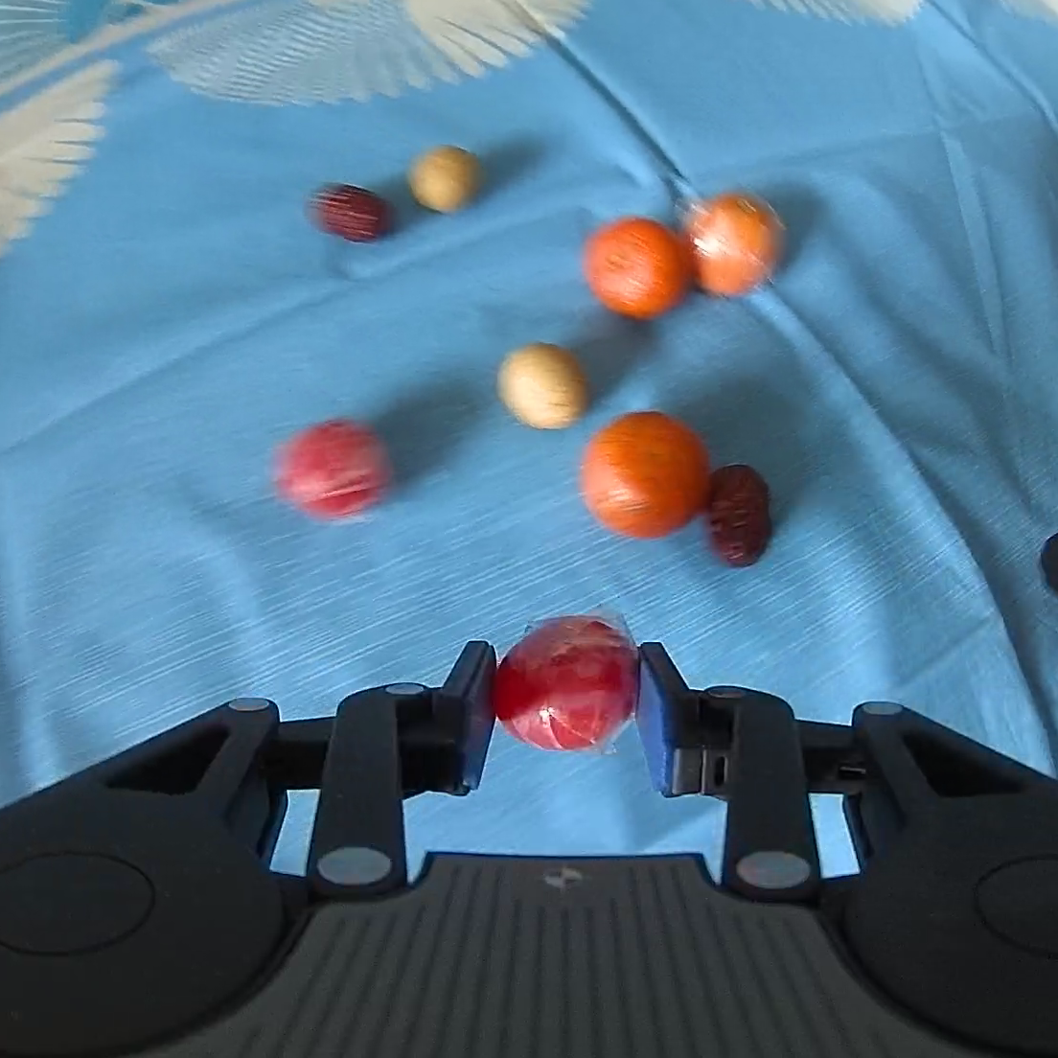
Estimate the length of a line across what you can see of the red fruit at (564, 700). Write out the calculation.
Real size ≈ 2.7 cm
Edges: (564, 617), (564, 749)
Size in pixels = 749 - 617 = 132 px
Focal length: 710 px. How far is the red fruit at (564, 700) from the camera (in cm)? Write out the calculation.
Distance = focal length · real size / size in pixels = 710 · 2.7 / 132 = 14.5 cm
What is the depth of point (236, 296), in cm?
24.4
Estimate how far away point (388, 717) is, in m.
0.09
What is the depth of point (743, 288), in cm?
24.9
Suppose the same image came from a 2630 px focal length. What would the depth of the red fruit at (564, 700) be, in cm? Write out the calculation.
Distance = focal length · real size / size in pixels = 2630 · 2.7 / 132 = 53.8 cm
